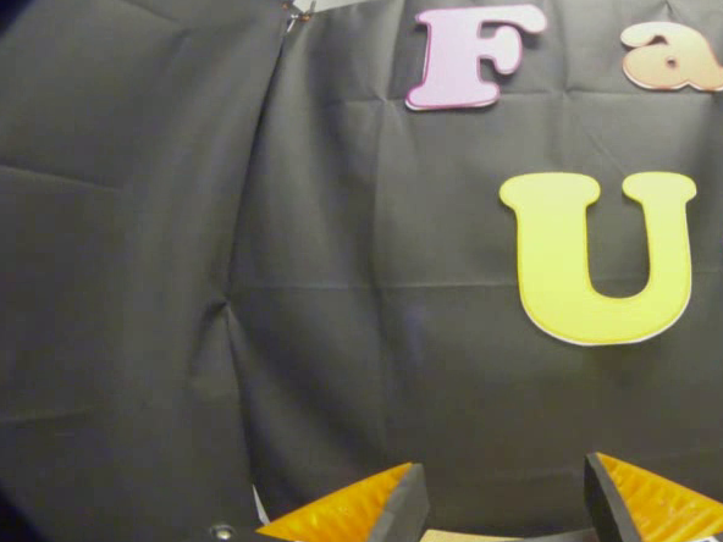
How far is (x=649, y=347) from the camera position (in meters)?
0.522

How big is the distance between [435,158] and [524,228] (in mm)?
243

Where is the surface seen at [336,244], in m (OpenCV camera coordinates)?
(-0.051, -0.058, 0.779)

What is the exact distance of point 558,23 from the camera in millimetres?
687

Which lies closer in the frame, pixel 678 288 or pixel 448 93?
pixel 678 288

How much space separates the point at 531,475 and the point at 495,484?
0.238ft

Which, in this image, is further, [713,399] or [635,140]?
[635,140]

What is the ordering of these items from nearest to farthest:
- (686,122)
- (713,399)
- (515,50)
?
1. (713,399)
2. (686,122)
3. (515,50)

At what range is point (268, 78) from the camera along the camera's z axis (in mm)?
928

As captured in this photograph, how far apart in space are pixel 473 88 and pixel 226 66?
1.990 feet

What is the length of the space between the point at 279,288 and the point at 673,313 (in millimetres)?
759

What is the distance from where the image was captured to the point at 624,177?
1.895ft

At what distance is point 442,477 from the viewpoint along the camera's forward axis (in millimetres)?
643

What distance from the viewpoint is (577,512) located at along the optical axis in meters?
0.530

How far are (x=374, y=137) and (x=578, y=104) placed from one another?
0.438 metres

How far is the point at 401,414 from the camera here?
687mm

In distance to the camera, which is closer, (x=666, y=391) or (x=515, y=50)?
(x=666, y=391)

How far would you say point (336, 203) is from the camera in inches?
31.45

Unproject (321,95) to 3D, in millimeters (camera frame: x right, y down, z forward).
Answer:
(-130, -476, 877)

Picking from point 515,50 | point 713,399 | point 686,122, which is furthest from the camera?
point 515,50

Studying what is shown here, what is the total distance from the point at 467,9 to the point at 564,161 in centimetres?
58.5

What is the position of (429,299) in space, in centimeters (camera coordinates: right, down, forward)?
(12.0, 5.9, 69.1)

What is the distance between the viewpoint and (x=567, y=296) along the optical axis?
0.585 m
